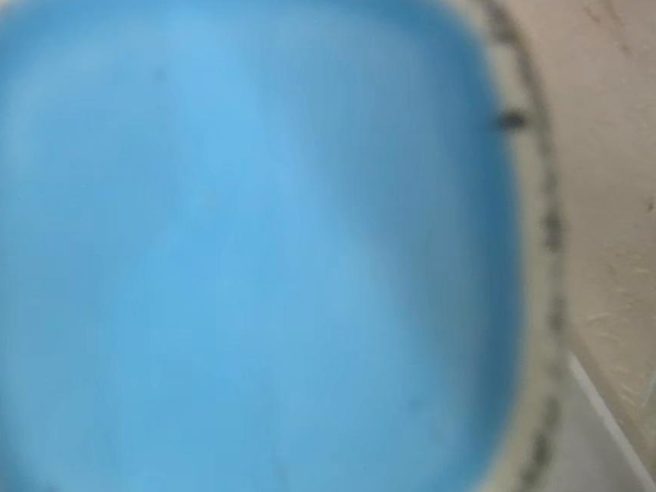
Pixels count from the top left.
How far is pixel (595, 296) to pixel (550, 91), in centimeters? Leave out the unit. 6.4
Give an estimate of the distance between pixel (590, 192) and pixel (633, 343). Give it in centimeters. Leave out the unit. 4.5
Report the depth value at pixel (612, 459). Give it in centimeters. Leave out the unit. 17.9
